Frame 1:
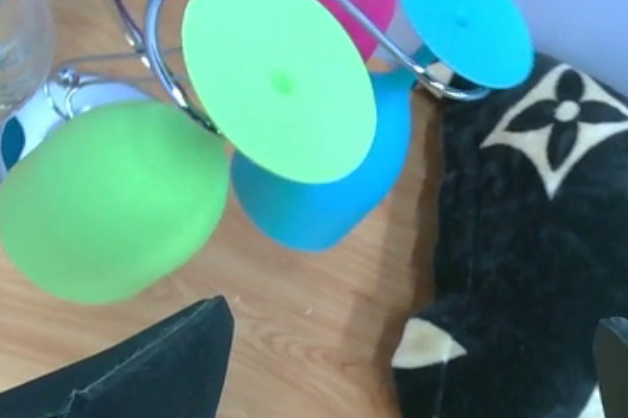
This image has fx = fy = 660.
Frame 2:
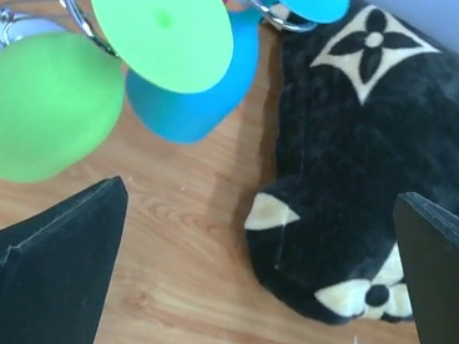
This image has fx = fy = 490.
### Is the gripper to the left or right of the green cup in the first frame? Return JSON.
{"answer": "right"}

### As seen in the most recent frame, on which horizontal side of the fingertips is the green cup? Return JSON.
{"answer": "left"}

